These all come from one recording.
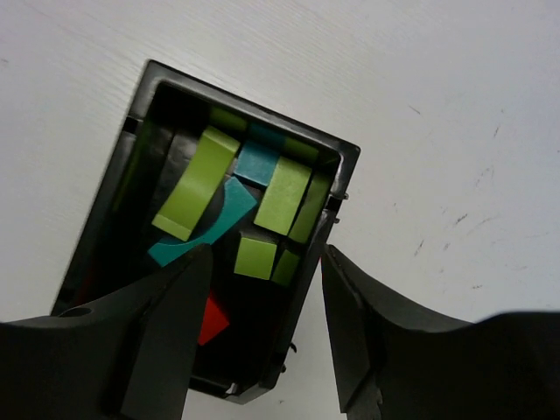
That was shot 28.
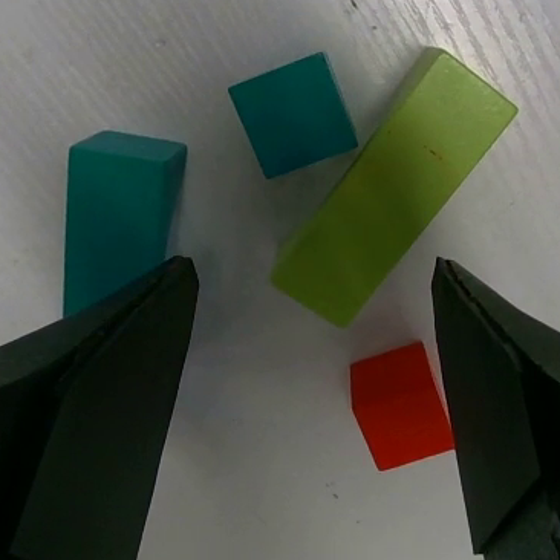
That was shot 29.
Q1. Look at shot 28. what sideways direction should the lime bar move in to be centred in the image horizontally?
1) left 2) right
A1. 2)

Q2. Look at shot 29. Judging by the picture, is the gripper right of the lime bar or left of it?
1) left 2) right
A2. 1)

